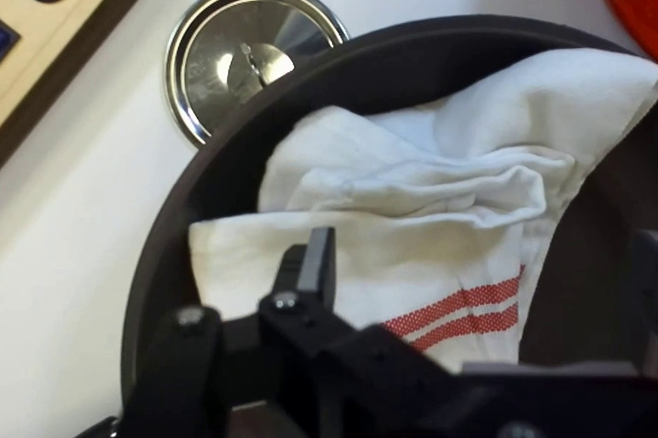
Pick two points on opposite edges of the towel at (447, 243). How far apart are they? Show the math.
True size ≈ 12.8 cm
Edges: (413, 107), (478, 361)
Apparent size = √((478 − 413)² + (361 − 107)²) = 262 px
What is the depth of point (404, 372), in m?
0.09
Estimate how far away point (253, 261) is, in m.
0.24
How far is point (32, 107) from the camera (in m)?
0.26
